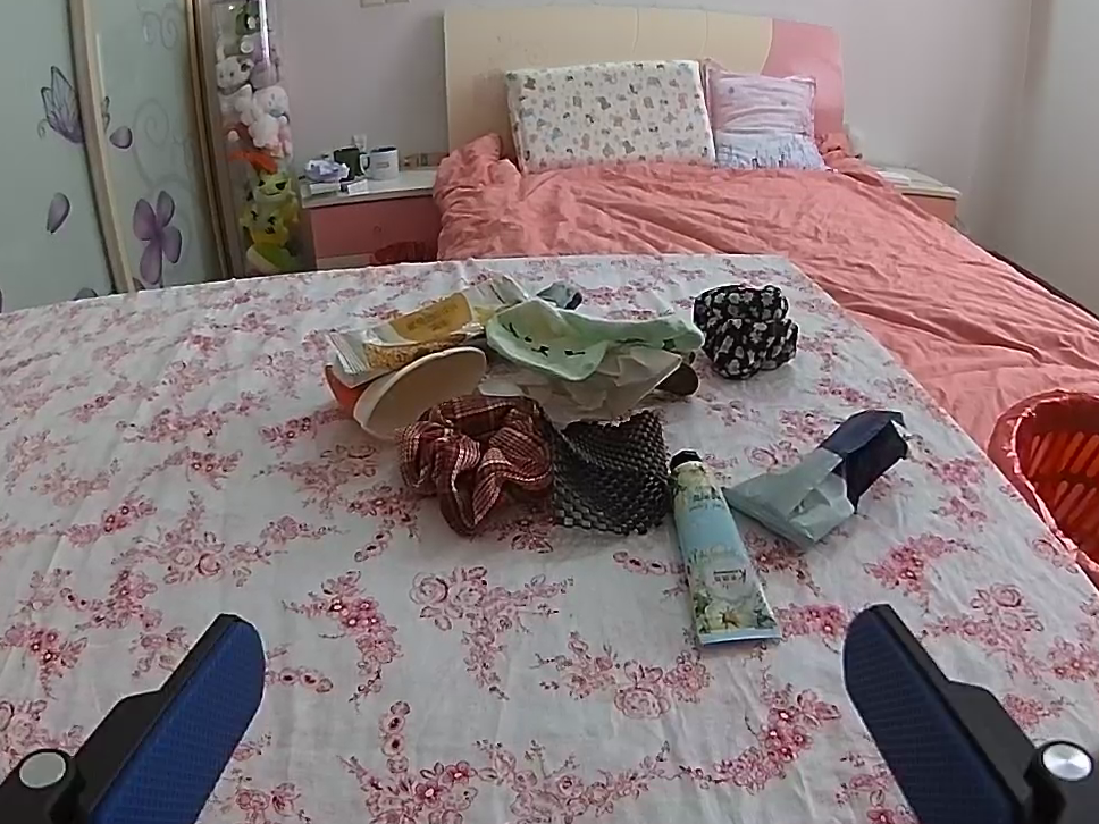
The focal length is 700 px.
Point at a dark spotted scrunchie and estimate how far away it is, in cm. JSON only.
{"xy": [745, 329], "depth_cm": 47.0}
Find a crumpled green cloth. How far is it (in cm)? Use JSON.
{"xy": [595, 344], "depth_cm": 40.1}
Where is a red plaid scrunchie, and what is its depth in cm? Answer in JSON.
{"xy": [476, 463], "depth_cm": 34.4}
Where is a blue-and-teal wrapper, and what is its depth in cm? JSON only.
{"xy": [822, 474], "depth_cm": 33.8}
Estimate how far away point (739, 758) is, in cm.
23.5
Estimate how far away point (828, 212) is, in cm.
185.2
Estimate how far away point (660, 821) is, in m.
0.215
